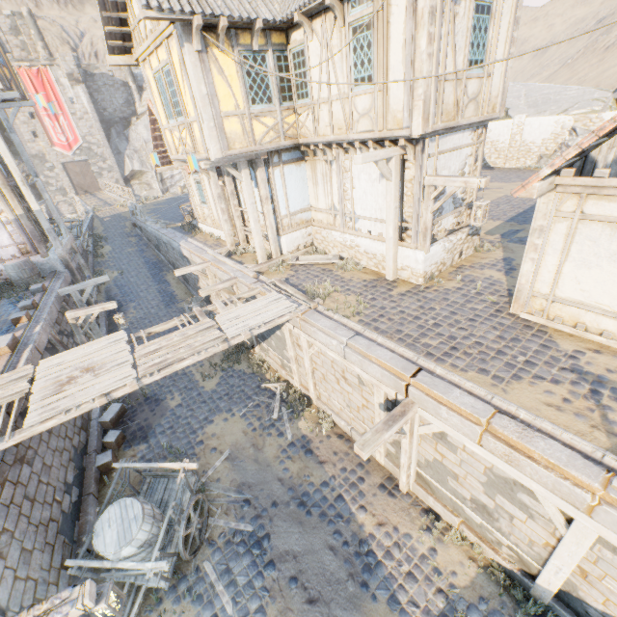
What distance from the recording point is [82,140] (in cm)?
3919

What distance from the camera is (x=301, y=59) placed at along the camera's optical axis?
29.0 feet

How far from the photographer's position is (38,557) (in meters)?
5.95

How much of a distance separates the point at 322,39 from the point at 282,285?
6636 millimetres

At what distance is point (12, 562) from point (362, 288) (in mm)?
9479

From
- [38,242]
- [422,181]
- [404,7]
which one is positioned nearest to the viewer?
[404,7]

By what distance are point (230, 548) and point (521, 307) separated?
863 cm

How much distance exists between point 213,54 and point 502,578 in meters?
13.3

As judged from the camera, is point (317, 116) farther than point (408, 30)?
Yes

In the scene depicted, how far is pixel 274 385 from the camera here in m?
10.8

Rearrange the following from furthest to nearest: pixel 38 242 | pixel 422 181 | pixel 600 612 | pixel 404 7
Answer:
pixel 38 242, pixel 422 181, pixel 404 7, pixel 600 612

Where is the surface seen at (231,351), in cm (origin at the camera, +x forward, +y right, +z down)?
(1271, -316, 177)

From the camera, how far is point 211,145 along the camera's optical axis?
8.69 metres

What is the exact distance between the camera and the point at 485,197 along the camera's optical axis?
54.3 ft

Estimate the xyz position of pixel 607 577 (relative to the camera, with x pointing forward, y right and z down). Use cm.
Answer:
(437, 424, 381)

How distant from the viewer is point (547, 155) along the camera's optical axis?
20469 millimetres

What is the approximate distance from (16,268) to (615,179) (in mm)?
18802

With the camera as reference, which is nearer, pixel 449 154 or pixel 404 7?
pixel 404 7

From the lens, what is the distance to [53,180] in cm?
3878

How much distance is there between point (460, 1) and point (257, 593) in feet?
42.1

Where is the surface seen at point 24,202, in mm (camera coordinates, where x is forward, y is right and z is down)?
(14672, -13503, -5021)

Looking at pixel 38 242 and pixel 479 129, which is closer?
pixel 479 129

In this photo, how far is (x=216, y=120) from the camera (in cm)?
849
